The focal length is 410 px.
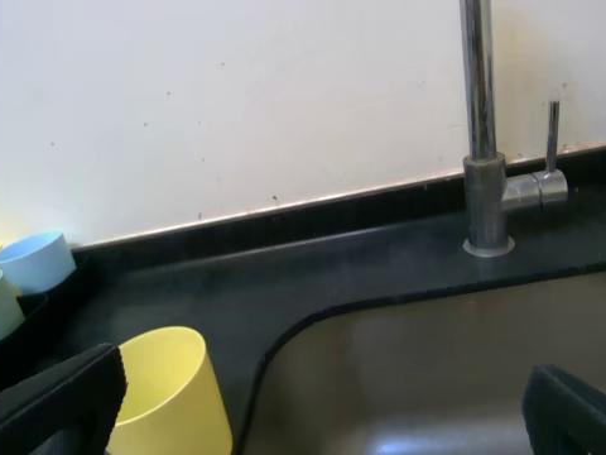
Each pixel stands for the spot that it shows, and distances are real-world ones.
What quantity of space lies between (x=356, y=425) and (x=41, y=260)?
387 millimetres

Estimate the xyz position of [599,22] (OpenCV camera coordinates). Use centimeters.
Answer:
(30.3, -21.0, 40.7)

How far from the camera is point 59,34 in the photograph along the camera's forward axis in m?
0.453

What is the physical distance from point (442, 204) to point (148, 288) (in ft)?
1.205

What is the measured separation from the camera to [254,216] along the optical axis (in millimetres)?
505

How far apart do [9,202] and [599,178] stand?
0.721 metres

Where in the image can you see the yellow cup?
(168, 387)

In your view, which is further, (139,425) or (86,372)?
(139,425)

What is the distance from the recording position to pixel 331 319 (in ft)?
1.220

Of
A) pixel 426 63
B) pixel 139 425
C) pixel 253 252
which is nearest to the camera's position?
pixel 139 425

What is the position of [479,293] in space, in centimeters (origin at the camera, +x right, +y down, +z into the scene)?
(15.5, 5.8, 35.5)

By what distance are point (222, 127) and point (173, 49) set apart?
0.093 m

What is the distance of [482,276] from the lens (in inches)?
14.31

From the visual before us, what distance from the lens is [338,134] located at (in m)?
0.466

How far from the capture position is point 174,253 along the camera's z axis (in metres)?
0.534

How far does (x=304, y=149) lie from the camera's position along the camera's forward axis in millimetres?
476

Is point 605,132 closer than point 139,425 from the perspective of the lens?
No

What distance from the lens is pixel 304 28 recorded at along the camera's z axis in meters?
0.426
